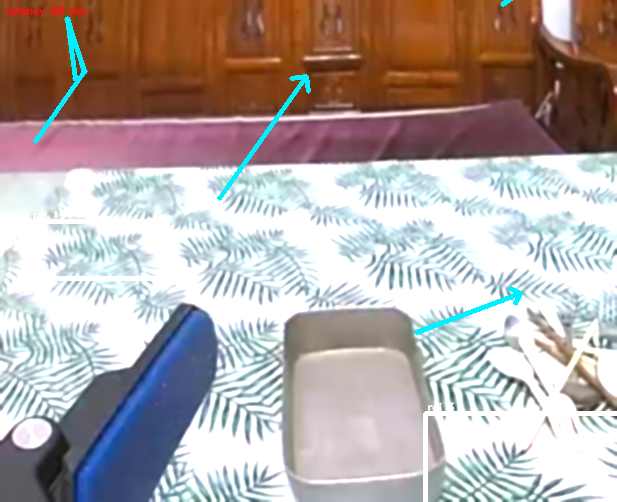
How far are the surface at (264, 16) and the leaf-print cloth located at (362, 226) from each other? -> Approximately 96.4 centimetres.
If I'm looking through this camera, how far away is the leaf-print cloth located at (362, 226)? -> Approximately 82.8 centimetres.
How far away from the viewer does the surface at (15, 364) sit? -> Approximately 60.6 centimetres.
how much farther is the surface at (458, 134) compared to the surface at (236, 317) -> Approximately 72.3 centimetres.
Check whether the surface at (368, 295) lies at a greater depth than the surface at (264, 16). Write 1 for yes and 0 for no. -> 0
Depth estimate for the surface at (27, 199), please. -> Approximately 95.8 centimetres.
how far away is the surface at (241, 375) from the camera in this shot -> Approximately 59.1 centimetres.
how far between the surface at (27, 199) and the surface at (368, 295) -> Approximately 63.6 centimetres.
